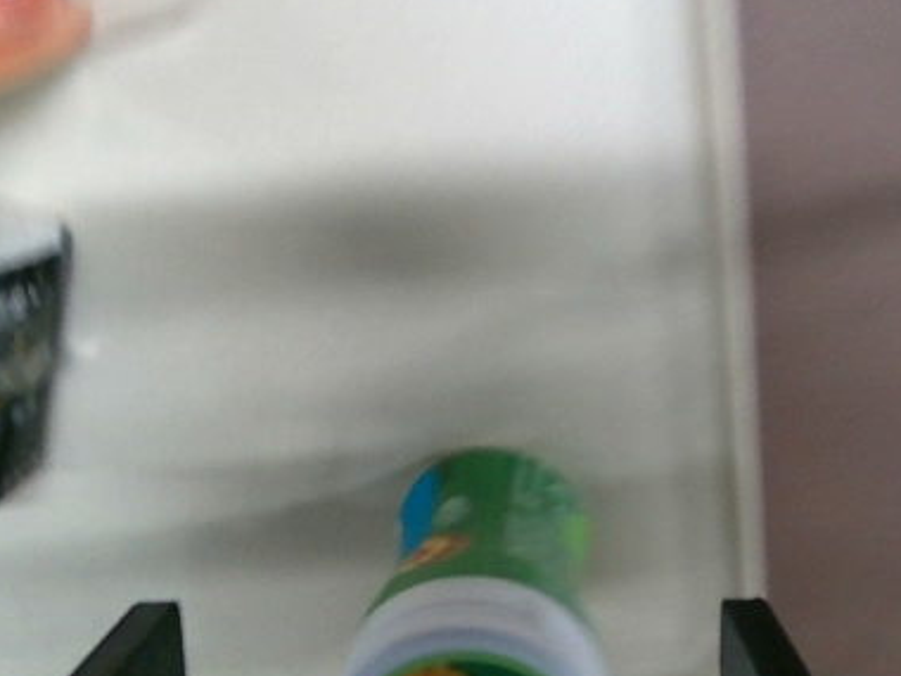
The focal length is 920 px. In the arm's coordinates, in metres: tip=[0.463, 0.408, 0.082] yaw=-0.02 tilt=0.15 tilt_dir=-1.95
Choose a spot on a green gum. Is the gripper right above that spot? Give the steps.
Green gum: pixel (473, 662)
Going straight down, the gripper lands at: (500, 404)
Offset right in the picture ~ 0.001 m
Offset up in the picture ~ -0.016 m
Picture right, in the arm's axes = (cos(yaw), sin(yaw)) = (cos(-0.02), sin(-0.02)) = (1.000, -0.020)
Picture up, in the arm's axes = (-sin(yaw), cos(yaw)) = (0.020, 1.000)
Move = offset right * picture right + offset up * picture up = 0.001 * (1.000, -0.020) + (-0.016) * (0.020, 1.000) = (0.001, -0.016) m
Target = tip + move = (0.463, 0.408) + (0.001, -0.016) = (0.464, 0.392) m
Distance to move = sqrt(0.001**2 + (-0.016)**2) = 0.016 m
Lined up (within 0.02 m)? 0.016 < 0.02, so yes
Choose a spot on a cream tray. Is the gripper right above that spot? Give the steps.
Cream tray: pixel (413, 84)
Going straight down, the gripper lands at: (500, 404)
Offset right in the picture ~ -0.019 m
Offset up in the picture ~ 0.084 m
Picture right, in the arm's axes = (cos(yaw), sin(yaw)) = (cos(-0.02), sin(-0.02)) = (1.000, -0.020)
Picture up, in the arm's axes = (-sin(yaw), cos(yaw)) = (0.020, 1.000)
Move = offset right * picture right + offset up * picture up = -0.019 * (1.000, -0.020) + 0.084 * (0.020, 1.000) = (-0.017, 0.084) m
Target = tip + move = (0.463, 0.408) + (-0.017, 0.084) = (0.446, 0.492) m
Distance to move = sqrt((-0.017)**2 + 0.084**2) = 0.086 m
Lined up (within 0.02 m)? 0.086 >= 0.02, so no
